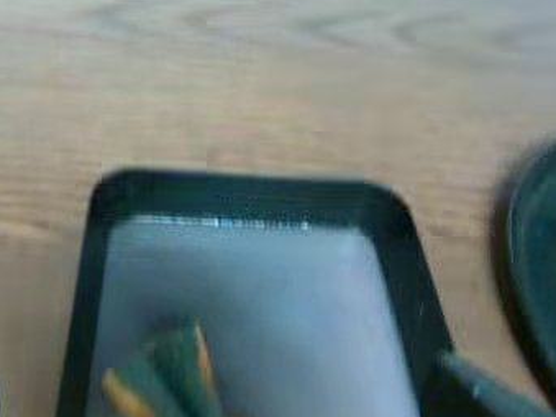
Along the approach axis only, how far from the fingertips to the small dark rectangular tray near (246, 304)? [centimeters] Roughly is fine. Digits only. 18
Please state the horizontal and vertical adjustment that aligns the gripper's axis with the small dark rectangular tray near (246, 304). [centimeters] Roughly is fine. 2 right and 12 down
